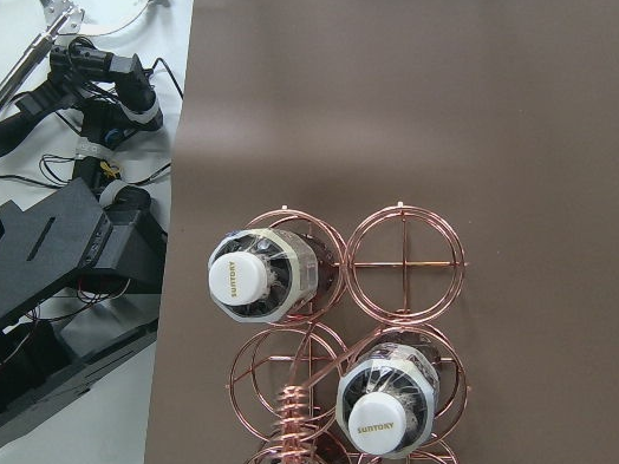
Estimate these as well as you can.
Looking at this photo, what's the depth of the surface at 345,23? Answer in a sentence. The depth of the surface at 345,23 is 52.6 cm.
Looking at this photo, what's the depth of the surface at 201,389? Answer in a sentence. The depth of the surface at 201,389 is 52.6 cm.
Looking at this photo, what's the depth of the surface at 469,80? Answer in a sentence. The depth of the surface at 469,80 is 50.5 cm.
